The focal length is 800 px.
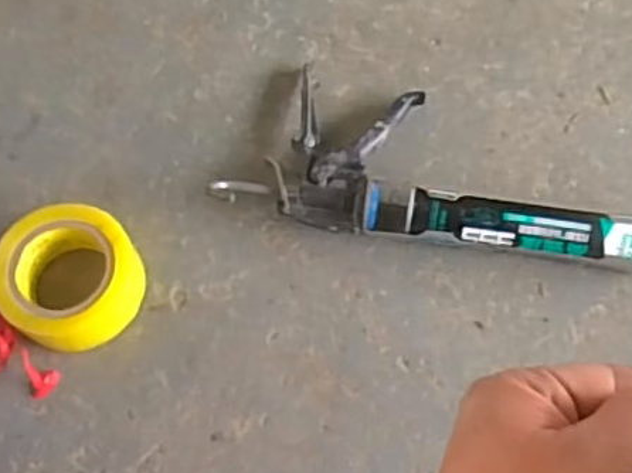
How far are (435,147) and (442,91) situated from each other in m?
0.063

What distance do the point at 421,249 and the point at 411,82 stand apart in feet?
0.576

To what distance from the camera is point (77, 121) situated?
30.30 inches

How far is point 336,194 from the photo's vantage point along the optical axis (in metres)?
0.692

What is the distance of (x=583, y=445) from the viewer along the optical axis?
24.1 centimetres

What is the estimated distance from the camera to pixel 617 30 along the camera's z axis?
2.585 ft

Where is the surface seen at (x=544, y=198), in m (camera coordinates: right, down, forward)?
(0.208, -0.033, 0.720)

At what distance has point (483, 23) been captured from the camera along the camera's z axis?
0.798 meters

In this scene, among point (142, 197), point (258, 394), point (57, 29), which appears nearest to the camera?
point (258, 394)

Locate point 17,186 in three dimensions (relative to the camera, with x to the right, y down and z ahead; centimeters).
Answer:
(-26.8, -4.4, 73.9)

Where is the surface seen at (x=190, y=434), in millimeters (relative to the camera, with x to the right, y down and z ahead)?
(-101, 161, 642)

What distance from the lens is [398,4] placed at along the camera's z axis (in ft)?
2.670

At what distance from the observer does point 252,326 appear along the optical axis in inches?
26.74

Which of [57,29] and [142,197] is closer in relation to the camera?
[142,197]

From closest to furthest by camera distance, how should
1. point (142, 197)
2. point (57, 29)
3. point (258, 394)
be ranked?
point (258, 394) < point (142, 197) < point (57, 29)

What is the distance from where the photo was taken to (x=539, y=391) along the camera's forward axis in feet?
0.891

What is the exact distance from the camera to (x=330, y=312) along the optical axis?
0.680 m

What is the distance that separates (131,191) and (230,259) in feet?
0.374

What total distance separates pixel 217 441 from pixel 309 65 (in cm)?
36.7

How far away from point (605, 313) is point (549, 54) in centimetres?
26.6

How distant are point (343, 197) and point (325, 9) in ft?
0.770

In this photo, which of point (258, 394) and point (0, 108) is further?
point (0, 108)
